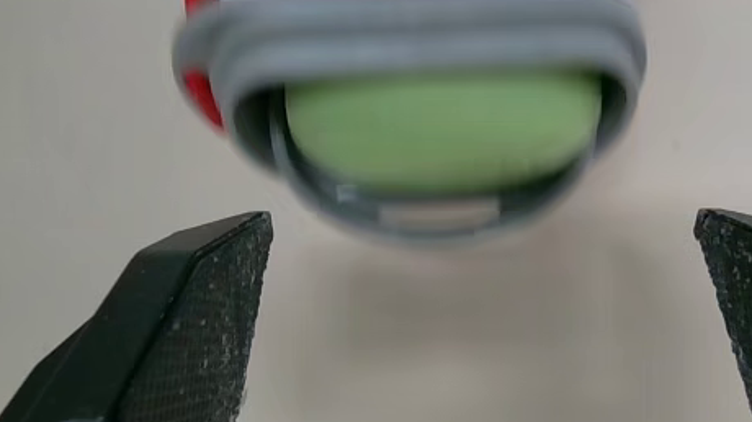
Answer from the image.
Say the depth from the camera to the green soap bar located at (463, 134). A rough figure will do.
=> Around 9 cm
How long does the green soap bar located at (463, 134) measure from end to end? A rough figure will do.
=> Around 4 cm
